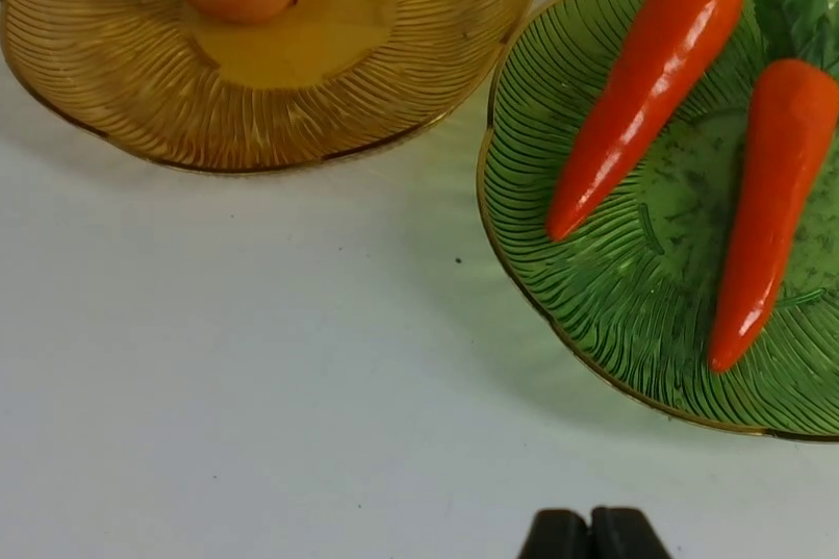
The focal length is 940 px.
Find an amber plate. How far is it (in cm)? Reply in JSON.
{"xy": [294, 92], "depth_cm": 45.4}
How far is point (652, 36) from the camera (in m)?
0.417
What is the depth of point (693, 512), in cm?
38.6
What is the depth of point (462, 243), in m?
0.434
